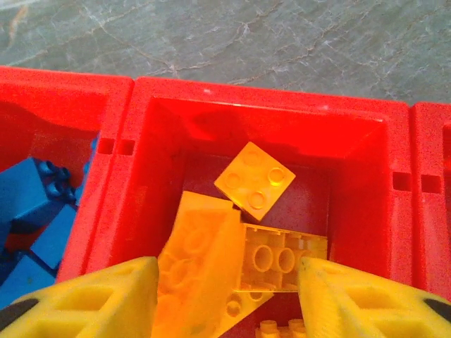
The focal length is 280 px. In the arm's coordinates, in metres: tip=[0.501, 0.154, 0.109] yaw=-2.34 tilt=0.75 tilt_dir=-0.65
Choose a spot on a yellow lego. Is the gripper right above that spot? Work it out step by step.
Yellow lego: pixel (254, 181)
Where the gripper would land: (239, 263)
Offset right in the picture ≈ 0.008 m
Offset up in the picture ≈ 0.042 m
Picture right, in the arm's axes = (cos(yaw), sin(yaw)) = (cos(-2.34), sin(-2.34)) = (-0.696, -0.718)
Picture up, in the arm's axes = (-sin(yaw), cos(yaw)) = (0.718, -0.696)
Move = offset right × picture right + offset up × picture up = 0.008 × (-0.696, -0.718) + 0.042 × (0.718, -0.696) = (0.025, -0.035) m
Goal = tip + move = (0.501, 0.154) + (0.025, -0.035) = (0.526, 0.119) m
Length of the move = √(0.025² + (-0.035)²) = 0.043 m
Lined up (within 0.02 m)? 0.043 ≥ 0.02, so no
